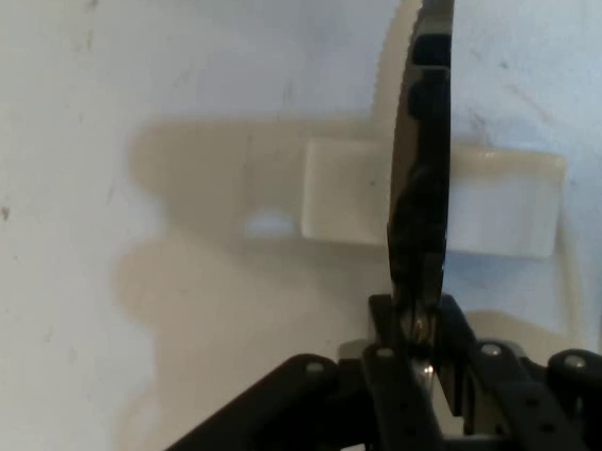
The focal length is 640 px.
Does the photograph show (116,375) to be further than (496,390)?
Yes

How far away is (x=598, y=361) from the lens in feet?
0.443

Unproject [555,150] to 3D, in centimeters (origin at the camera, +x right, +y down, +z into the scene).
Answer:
(7.7, -2.3, 19.7)

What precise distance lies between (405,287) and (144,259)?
9.9cm

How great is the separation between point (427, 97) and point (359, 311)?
9.1 cm

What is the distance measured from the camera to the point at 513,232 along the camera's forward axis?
0.190 metres

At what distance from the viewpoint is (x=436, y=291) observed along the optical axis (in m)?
0.162

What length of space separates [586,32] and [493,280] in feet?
0.260

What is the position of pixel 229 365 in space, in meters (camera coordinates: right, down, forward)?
(-0.025, 0.049, 0.223)

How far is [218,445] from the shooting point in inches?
4.23

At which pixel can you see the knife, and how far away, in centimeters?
(421, 178), 14.9 centimeters

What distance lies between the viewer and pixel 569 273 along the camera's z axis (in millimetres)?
202

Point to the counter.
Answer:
(117, 125)

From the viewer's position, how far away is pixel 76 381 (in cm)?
23.1

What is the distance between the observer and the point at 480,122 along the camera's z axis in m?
0.198

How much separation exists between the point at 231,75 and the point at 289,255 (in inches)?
2.44

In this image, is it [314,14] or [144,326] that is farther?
[144,326]

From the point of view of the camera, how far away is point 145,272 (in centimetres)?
22.1

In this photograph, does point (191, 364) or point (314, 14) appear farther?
point (191, 364)
